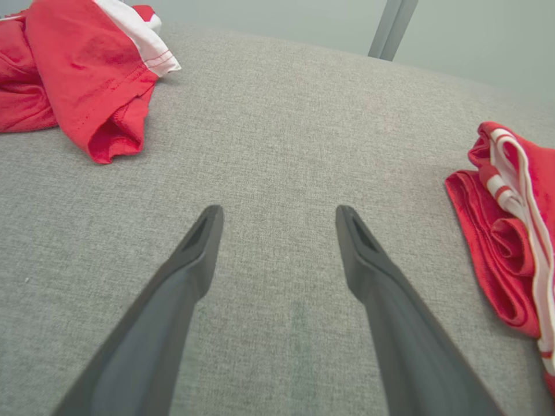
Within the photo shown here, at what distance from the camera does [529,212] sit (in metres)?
0.16

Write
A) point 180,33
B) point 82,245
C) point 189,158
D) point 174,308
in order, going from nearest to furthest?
point 174,308 → point 82,245 → point 189,158 → point 180,33

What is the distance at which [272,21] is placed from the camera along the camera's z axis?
0.65m

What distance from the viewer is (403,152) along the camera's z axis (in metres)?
0.23

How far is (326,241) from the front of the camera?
0.17 m

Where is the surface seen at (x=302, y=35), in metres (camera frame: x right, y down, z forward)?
(0.062, -0.423, 0.671)

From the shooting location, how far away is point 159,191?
0.556 feet

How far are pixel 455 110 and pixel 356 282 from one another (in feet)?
0.99

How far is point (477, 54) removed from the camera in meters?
0.69

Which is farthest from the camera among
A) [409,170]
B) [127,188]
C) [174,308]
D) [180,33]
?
[180,33]

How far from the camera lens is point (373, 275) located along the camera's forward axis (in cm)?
7.7

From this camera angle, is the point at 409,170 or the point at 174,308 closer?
the point at 174,308

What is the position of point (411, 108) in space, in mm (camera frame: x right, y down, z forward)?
(136, -101, 283)

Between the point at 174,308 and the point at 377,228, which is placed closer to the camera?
the point at 174,308

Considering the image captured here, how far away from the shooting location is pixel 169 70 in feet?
0.76

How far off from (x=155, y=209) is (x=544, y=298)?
0.720 ft

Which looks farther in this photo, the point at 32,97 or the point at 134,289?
the point at 32,97

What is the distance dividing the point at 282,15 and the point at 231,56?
452 mm

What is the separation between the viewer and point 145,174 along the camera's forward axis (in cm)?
17.5

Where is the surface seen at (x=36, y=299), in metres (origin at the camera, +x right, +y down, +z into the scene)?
(-0.113, 0.043, 0.127)

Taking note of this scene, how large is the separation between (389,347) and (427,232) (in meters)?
0.14

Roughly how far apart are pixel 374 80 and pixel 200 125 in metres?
0.22

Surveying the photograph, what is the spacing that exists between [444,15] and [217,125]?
71.7cm
